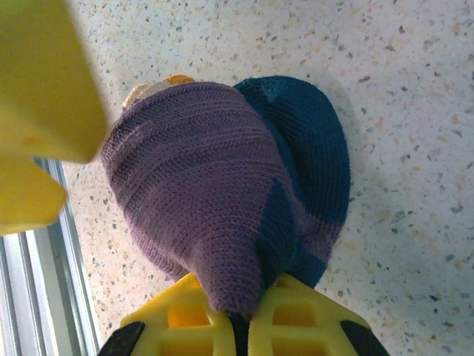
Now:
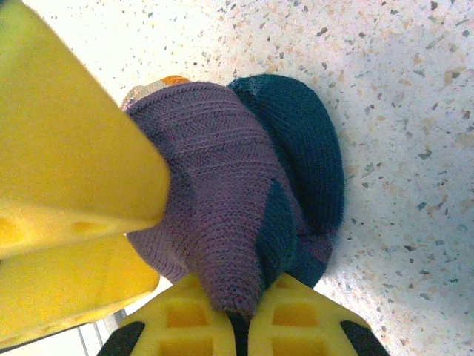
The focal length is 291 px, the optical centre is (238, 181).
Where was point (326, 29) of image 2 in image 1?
[369, 77]
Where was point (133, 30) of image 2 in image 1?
[156, 40]
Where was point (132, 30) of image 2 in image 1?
[155, 39]
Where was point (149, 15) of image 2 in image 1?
[178, 28]
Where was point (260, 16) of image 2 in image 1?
[301, 53]
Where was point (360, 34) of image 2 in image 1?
[402, 88]
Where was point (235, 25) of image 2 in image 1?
[273, 56]
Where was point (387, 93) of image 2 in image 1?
[424, 146]
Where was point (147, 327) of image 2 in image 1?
on the gripper
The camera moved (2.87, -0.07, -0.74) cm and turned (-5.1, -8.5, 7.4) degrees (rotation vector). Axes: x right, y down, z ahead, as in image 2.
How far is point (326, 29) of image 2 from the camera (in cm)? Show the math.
Match in image 1: (369, 77)
Lens distortion: small
With the camera's turn undone = (369, 77) rotated by (5.1, 8.5, -7.4) degrees = (413, 15)
Shift in x = 413 - 326 = 87 px
Pixels from centre = 413 - 238 = 175 px
Depth = (focal length · move right - pixels from centre · move ahead) / shift = (291 · 2.87 - 175 · (-0.74)) / 87 = (835.17 - (-129.5)) / 87 = 964.67 / 87 = 11.1 cm
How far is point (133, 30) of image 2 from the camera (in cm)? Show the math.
Match in image 1: (156, 40)
Lens distortion: small
With the camera's turn undone = (156, 40) rotated by (5.1, 8.5, -7.4) degrees = (179, 22)
Shift in x = 179 - 133 = 46 px
Pixels from centre = 179 - 238 = -59 px
Depth = (focal length · move right - pixels from centre · move ahead) / shift = (291 · 2.87 - (-59) · (-0.74)) / 46 = (835.17 - 43.66) / 46 = 791.51 / 46 = 17.2 cm
